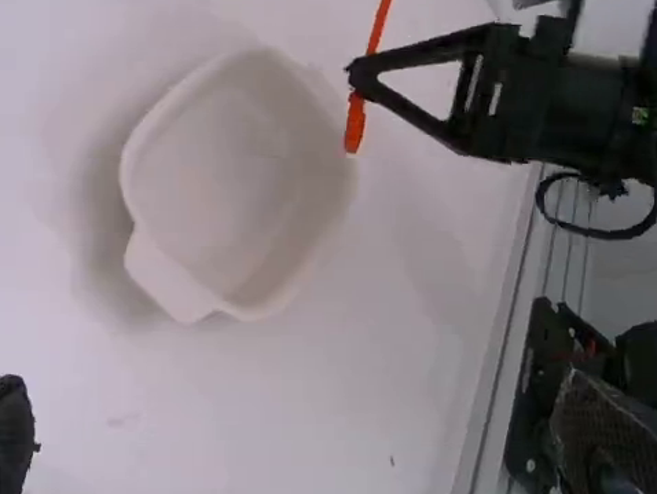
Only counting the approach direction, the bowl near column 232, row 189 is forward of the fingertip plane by 29 centimeters.
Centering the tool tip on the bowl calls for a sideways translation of 4 centimeters to the left.
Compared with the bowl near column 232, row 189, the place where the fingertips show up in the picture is lower.
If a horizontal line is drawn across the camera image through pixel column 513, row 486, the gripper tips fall above it.
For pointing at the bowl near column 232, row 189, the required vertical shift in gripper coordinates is down.
